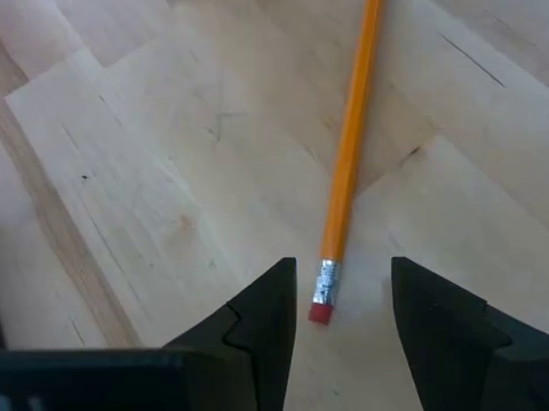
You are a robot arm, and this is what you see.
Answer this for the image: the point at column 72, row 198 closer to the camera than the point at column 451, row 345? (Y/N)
N
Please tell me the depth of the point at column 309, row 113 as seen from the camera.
0.149 metres
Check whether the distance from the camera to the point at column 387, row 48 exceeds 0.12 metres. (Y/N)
Y
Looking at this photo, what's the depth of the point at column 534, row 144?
0.127 metres
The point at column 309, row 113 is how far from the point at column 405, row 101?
0.039 metres
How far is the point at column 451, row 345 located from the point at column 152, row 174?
0.124 metres
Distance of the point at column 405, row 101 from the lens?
0.143 metres
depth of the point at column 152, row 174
0.152 metres
